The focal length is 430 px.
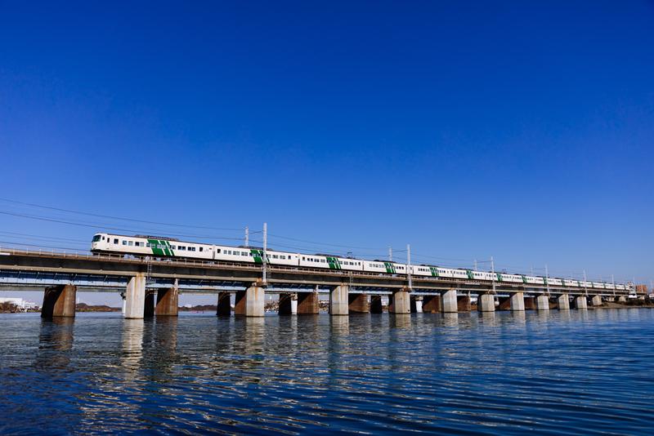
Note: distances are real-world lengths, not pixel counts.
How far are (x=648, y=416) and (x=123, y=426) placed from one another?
13.3 metres

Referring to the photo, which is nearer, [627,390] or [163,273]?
[627,390]

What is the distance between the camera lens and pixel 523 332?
146 ft

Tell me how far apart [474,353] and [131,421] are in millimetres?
20590

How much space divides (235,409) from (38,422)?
4.86 metres

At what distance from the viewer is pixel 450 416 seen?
37.5ft

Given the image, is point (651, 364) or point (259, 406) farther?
point (651, 364)

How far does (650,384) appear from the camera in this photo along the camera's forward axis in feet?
51.7

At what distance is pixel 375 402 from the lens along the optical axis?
513 inches

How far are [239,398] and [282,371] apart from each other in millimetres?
5508

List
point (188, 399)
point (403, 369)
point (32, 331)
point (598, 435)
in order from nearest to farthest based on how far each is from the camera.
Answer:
point (598, 435)
point (188, 399)
point (403, 369)
point (32, 331)

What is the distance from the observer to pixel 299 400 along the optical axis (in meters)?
13.5

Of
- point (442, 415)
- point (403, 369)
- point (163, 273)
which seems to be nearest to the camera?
point (442, 415)

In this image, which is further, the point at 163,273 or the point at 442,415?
the point at 163,273

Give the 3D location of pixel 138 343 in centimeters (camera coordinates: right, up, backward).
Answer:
(-1447, -963, -3328)

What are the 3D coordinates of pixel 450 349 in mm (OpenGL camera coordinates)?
(7932, -8456, -27766)

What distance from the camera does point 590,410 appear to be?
11992 mm

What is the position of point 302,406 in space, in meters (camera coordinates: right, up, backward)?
(-0.73, -5.51, -12.67)

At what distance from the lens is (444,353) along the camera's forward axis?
2597 centimetres

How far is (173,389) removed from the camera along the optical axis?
1519cm

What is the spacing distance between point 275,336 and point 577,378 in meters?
28.2

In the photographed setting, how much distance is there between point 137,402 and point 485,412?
1022 centimetres

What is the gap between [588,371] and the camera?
1900 cm
